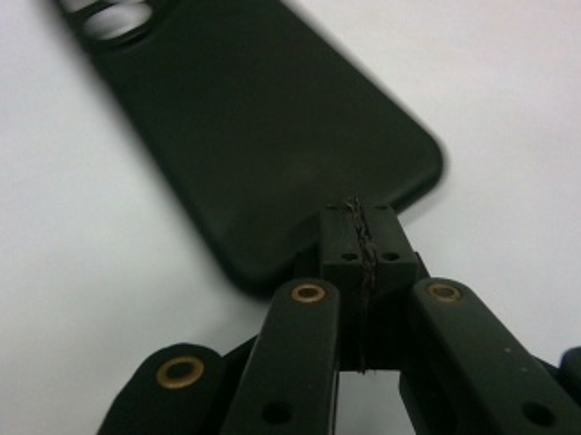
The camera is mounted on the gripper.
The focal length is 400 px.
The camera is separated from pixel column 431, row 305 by 7.0 centimetres.
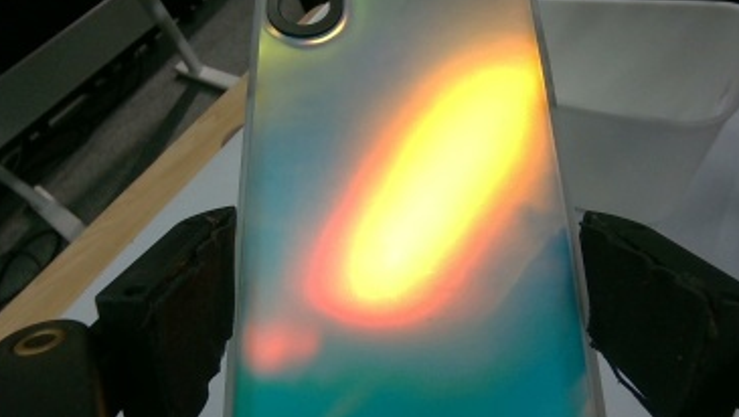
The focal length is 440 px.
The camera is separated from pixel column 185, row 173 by 46.2 centimetres.
